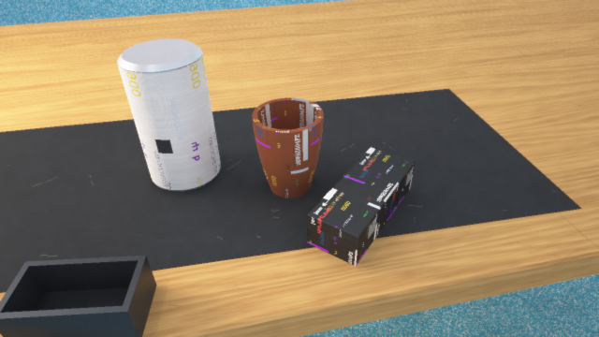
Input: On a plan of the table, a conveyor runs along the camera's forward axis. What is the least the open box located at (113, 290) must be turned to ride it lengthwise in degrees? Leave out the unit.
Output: 88
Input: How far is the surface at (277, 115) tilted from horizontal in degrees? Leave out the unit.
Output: 86
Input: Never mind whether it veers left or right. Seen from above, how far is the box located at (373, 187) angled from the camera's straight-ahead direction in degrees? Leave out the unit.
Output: 34
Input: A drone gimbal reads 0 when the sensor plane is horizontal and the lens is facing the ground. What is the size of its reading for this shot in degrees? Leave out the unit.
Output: 54
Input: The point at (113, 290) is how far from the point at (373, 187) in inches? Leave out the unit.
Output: 8.1
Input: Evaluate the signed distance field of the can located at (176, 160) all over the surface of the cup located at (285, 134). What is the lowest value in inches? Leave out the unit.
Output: 1.6
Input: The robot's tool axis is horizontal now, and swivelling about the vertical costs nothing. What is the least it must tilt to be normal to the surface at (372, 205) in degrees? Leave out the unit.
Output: 89
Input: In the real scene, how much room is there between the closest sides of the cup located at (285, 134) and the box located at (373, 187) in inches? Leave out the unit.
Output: 1.1
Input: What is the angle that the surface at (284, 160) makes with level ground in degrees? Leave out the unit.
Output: 83
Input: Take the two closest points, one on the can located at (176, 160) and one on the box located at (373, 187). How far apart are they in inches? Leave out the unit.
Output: 4.6
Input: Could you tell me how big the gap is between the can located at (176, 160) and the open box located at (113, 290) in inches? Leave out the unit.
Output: 3.9
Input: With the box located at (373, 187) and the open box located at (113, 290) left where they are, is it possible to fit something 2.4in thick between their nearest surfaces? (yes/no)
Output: Yes
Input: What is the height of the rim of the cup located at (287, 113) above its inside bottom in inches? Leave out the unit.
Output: 2.7
